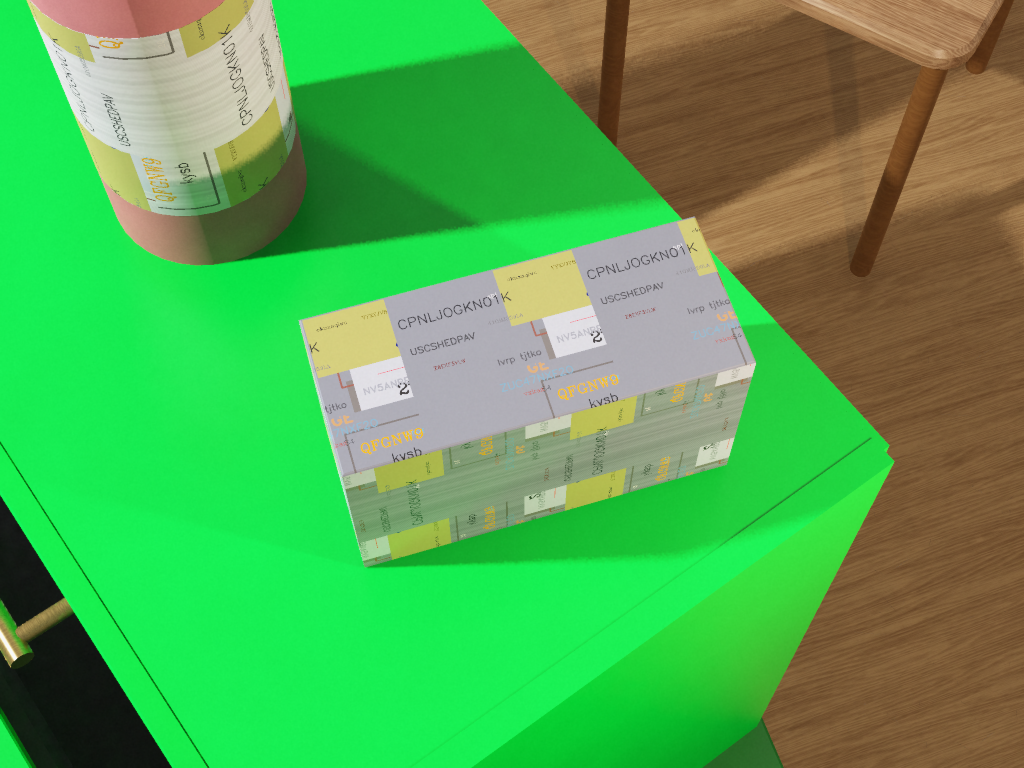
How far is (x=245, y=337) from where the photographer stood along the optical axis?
684 millimetres

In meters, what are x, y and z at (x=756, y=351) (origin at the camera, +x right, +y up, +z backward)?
(0.104, 0.014, -0.680)

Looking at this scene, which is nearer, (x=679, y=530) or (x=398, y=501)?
(x=398, y=501)

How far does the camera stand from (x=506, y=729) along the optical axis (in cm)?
60.7

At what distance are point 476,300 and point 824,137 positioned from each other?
1.677 metres

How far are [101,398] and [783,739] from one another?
129.2cm

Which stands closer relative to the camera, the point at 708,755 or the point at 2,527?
the point at 2,527

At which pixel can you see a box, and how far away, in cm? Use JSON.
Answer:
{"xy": [529, 388], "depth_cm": 56.9}

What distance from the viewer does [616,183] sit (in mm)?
719

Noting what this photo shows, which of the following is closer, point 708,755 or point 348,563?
point 348,563

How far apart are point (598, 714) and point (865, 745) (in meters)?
1.212

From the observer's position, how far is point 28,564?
0.852m

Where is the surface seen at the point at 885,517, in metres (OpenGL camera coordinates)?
(0.451, -0.161, -1.924)

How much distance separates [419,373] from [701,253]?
115mm

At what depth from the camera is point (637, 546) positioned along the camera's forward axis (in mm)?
641

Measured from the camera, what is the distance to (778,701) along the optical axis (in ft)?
5.982

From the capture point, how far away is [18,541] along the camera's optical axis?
858mm

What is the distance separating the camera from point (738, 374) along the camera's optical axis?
0.579 meters
